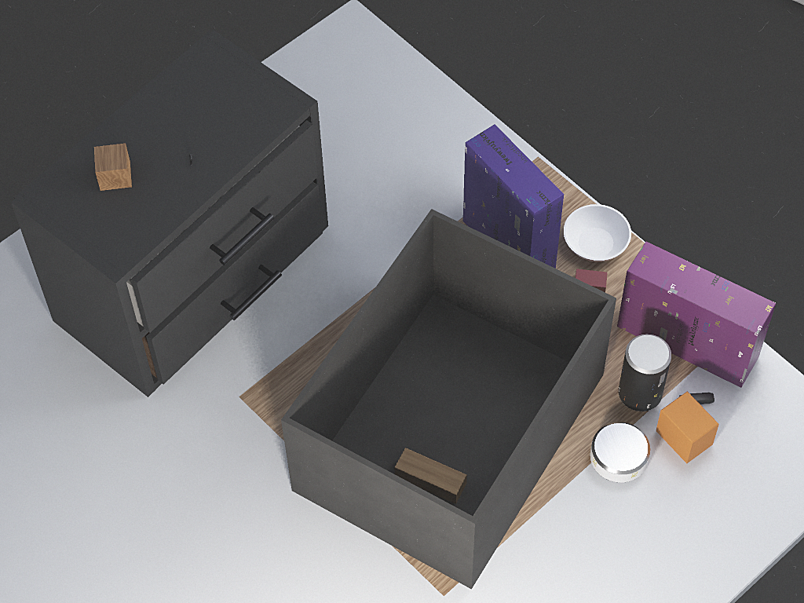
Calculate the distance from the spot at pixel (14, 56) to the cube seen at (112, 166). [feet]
6.0 feet.
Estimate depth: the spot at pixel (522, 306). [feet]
8.5 feet.
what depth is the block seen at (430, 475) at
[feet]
8.3 feet.
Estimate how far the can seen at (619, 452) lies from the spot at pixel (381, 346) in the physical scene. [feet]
1.3 feet.
